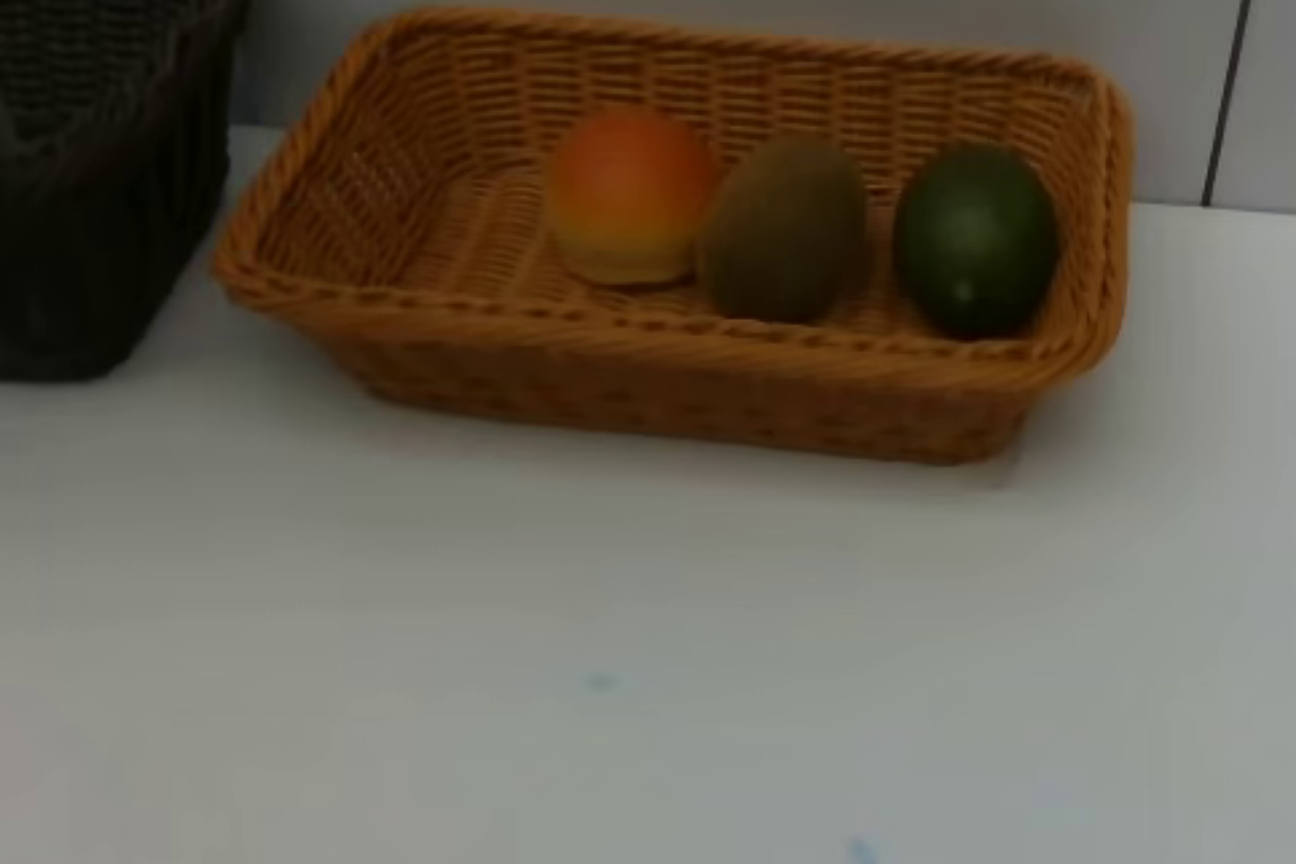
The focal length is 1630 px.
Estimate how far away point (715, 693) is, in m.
0.50
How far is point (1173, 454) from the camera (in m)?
0.58
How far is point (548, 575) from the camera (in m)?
0.53
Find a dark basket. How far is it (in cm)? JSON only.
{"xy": [116, 36], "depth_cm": 68.1}
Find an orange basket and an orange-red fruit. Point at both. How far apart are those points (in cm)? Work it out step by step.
Orange basket: at (390, 232), depth: about 62.8 cm
Orange-red fruit: at (629, 183), depth: about 60.3 cm
Gap across the image: about 9.5 cm
Depth gap = 62.8 - 60.3 = 2.5 cm
Straight-line distance = sqrt(gap across the image^2 + depth gap^2) = sqrt(9.5^2 + 2.5^2) = 9.8 cm
